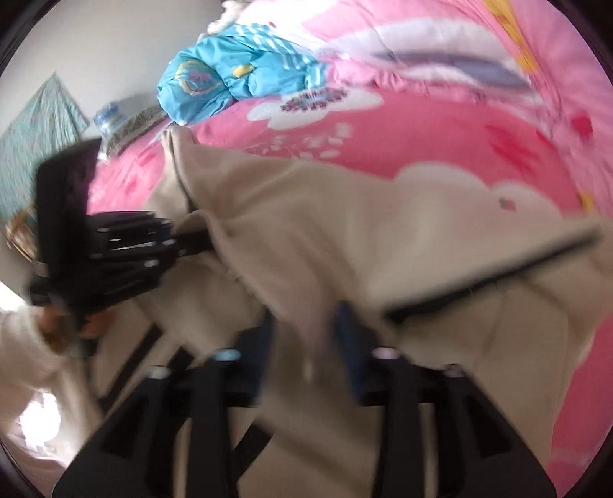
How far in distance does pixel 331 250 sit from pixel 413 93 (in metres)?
0.413

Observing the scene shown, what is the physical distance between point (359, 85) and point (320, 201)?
15.81 inches

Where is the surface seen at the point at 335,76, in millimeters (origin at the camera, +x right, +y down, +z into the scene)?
(59, -396, 399)

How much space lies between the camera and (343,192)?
0.167 metres

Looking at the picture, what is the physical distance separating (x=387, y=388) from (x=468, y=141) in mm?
299

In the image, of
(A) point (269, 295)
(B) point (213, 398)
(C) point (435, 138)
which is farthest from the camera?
(C) point (435, 138)

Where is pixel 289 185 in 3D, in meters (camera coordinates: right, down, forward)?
(-0.016, -0.057, 0.184)

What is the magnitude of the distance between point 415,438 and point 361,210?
0.452 feet

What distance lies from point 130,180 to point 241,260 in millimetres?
429

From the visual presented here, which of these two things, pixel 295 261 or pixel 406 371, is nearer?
pixel 406 371

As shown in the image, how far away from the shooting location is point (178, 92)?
41.9 cm

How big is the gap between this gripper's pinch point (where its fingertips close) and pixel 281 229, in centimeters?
6.1

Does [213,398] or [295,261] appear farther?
[295,261]

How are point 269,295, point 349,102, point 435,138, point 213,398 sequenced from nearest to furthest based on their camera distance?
point 213,398 → point 269,295 → point 435,138 → point 349,102

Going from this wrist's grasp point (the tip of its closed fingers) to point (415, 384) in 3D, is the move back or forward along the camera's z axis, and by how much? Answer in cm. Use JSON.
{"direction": "back", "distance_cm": 7.1}

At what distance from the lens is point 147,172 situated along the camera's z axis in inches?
13.51

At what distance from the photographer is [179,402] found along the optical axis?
0.057 m

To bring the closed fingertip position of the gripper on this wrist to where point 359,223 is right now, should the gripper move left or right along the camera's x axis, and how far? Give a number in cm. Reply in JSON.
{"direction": "right", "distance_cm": 3.2}

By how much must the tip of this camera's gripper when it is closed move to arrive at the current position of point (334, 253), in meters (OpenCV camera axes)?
(0.014, -0.038, 0.010)

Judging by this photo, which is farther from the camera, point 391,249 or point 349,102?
point 349,102

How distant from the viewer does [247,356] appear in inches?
3.01

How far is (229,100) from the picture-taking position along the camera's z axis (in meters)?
0.505

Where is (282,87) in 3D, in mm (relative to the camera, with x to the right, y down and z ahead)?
(-62, -400, 447)

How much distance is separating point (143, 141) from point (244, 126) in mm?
423

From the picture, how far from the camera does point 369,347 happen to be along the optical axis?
0.081m

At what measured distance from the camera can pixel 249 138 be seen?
1.067ft

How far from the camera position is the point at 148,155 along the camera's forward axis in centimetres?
39.9
